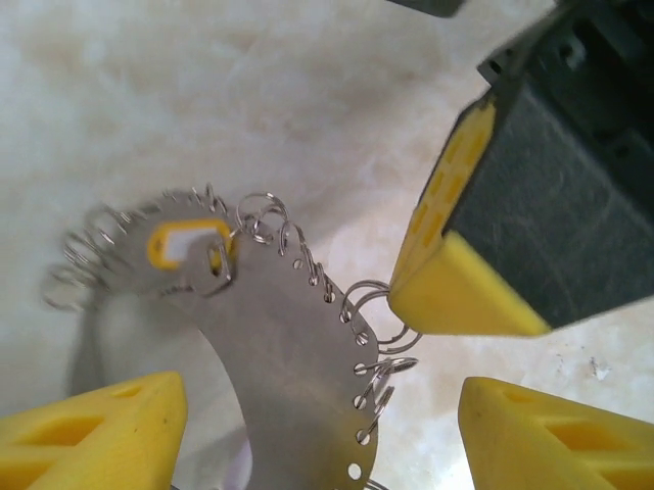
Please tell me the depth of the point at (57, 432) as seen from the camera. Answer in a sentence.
I'd estimate 0.071 metres.
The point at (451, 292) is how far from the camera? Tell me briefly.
Roughly 0.101 metres from the viewpoint.
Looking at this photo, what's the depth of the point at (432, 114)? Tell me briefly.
Approximately 0.332 metres.
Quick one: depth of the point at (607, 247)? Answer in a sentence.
Its depth is about 0.089 metres.
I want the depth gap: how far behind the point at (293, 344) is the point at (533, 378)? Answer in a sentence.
The point at (533, 378) is farther by 0.106 metres.
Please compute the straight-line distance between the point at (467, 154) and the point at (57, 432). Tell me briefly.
About 0.107 metres.
